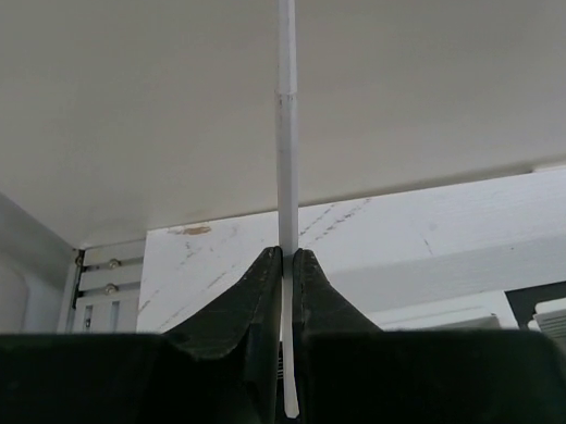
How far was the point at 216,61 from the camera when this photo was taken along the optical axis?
0.294 m

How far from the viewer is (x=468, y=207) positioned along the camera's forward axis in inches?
16.75

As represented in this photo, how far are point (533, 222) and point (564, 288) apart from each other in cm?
18.3

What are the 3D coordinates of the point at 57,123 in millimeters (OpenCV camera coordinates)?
(-171, -67, 329)

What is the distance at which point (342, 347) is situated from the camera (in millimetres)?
33

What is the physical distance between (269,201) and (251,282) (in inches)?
13.39

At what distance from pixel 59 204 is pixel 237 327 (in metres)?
0.398

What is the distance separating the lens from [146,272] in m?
0.448

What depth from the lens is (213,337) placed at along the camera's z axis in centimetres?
7.4

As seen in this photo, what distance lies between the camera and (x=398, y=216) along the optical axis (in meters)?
0.432

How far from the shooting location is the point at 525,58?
0.313 m

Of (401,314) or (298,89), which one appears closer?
(401,314)

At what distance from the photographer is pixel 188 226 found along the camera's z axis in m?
0.469

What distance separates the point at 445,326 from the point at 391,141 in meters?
0.188

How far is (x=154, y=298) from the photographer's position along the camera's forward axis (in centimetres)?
43.1

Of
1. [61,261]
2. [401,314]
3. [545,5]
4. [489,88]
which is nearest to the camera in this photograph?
[401,314]

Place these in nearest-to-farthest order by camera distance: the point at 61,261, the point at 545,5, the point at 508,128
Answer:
the point at 545,5
the point at 508,128
the point at 61,261

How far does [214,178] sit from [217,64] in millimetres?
133

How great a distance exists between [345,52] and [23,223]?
424 mm

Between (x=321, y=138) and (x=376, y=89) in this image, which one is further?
(x=321, y=138)

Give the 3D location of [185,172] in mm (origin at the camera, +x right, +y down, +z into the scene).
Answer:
(-88, -36, 393)

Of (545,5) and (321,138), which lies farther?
(321,138)

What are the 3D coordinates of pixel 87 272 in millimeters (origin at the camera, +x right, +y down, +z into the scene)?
(-215, 67, 479)
